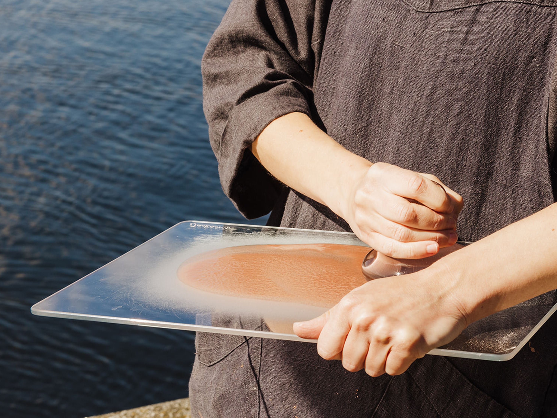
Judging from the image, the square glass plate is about 42.0 cm long.
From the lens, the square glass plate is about 82.2 cm away.
